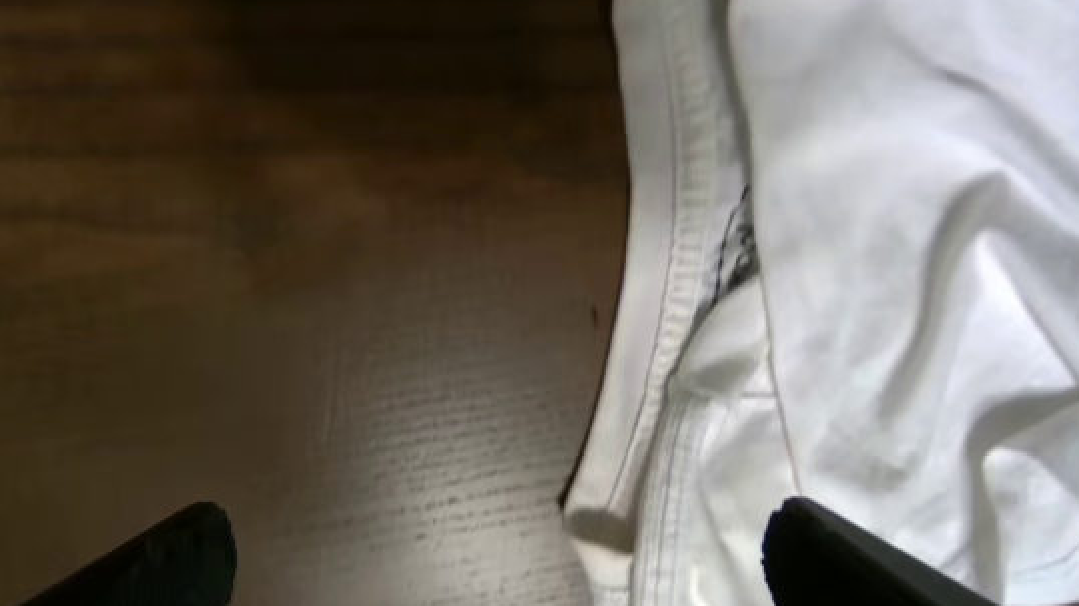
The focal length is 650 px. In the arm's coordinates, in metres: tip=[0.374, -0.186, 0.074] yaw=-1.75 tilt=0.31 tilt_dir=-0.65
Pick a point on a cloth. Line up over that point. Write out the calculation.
Cloth: pixel (883, 85)
Spot straight below the gripper: (454, 375)
Error right in the image ≈ 0.109 m
Error up in the image ≈ 0.077 m
Image right, in the arm's axes = (cos(yaw), sin(yaw)) = (cos(-1.75), sin(-1.75)) = (-0.178, -0.984)
Image up, in the arm's axes = (-sin(yaw), cos(yaw)) = (0.984, -0.178)
Move = error right × image right + error up × image up = 0.109 × (-0.178, -0.984) + 0.077 × (0.984, -0.178) = (0.056, -0.121) m
Target = tip + move = (0.374, -0.186) + (0.056, -0.121) = (0.430, -0.307) m
Distance to move = √(0.056² + (-0.121)²) = 0.133 m
Already lined up (within 0.02 m)? 0.133 ≥ 0.02, so no
